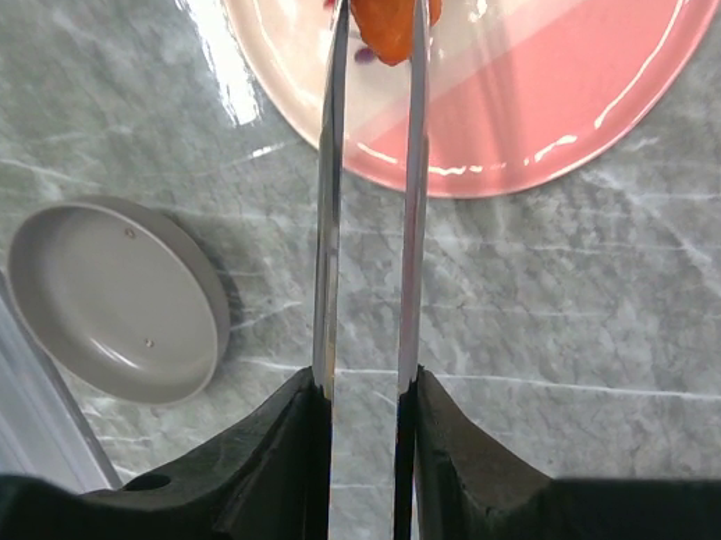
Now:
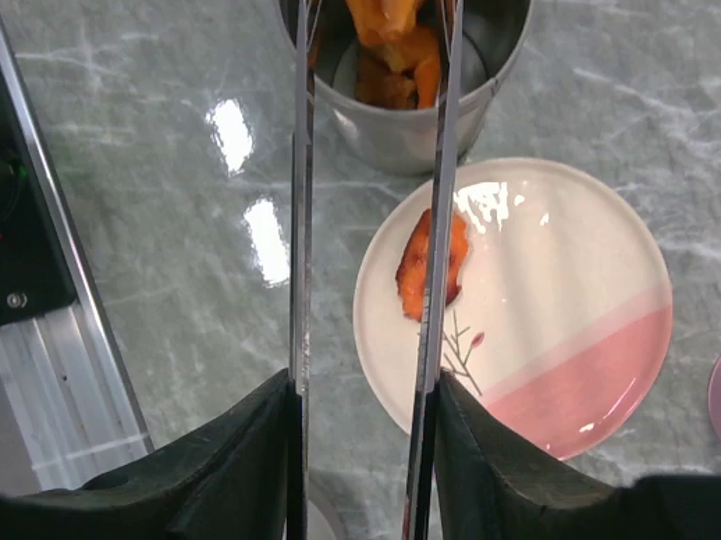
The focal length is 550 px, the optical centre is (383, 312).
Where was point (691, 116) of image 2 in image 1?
out of view
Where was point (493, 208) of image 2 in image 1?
out of view
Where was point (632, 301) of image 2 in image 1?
out of view
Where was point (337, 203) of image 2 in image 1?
out of view
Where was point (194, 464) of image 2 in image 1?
on the gripper
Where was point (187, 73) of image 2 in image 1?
out of view
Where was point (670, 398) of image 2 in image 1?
[716, 86]
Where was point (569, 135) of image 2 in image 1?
out of view
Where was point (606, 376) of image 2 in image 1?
[621, 43]
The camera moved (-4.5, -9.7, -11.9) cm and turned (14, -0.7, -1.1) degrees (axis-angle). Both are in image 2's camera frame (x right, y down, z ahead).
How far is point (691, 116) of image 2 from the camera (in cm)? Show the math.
Same point in image 1: out of view, so can't triangulate
Depth ≈ 35.9 cm
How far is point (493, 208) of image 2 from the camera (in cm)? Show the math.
Same point in image 1: out of view, so can't triangulate
Depth ≈ 36.3 cm
